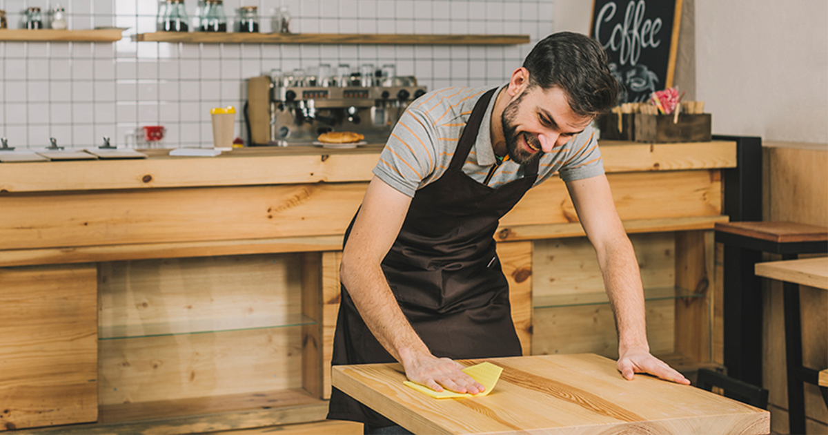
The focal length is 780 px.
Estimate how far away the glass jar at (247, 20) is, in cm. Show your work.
Opposite edges: (248, 5), (248, 32)
True size: about 15.9 cm
Size in the image = 32 - 5 = 27 px
Depth = focal length * true size / size in the image = 780 * 15.9 / 27 = 459.3 cm
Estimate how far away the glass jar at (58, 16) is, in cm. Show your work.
Opposite edges: (57, 4), (59, 29)
True size: about 14.2 cm
Size in the image = sqrt((59 - 57)^2 + (29 - 4)^2) = 25 px
Depth = focal length * true size / size in the image = 780 * 14.2 / 25 = 443.0 cm
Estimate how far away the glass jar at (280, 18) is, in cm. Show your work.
Opposite edges: (281, 6), (280, 32)
True size: about 15.8 cm
Size in the image = sqrt((281 - 280)^2 + (32 - 6)^2) = 26 px
Depth = focal length * true size / size in the image = 780 * 15.8 / 26 = 474.0 cm
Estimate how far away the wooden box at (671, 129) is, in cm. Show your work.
Opposite edges: (633, 128), (711, 128)
True size: about 29.0 cm
Size in the image = 711 - 633 = 78 px
Depth = focal length * true size / size in the image = 780 * 29.0 / 78 = 290.0 cm
